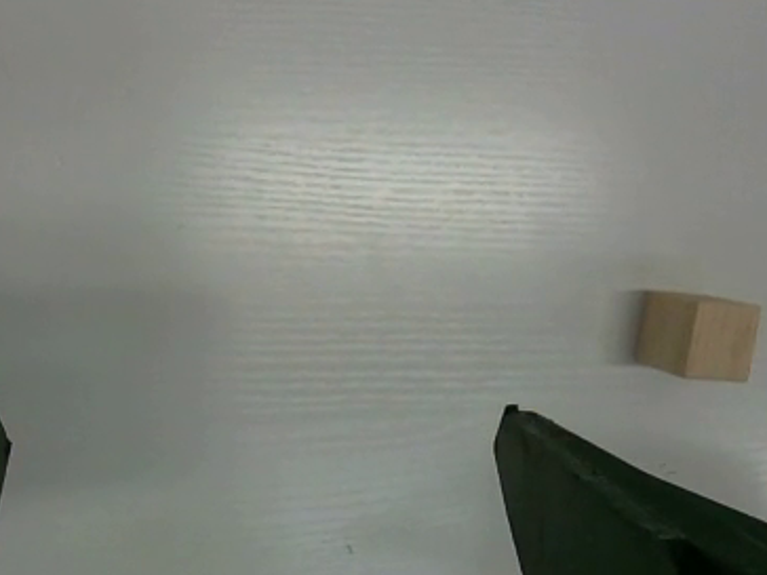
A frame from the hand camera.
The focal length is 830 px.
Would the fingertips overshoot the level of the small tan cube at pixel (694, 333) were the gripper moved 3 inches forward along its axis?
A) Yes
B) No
B) No
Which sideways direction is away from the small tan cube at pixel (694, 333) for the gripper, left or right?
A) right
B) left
B) left
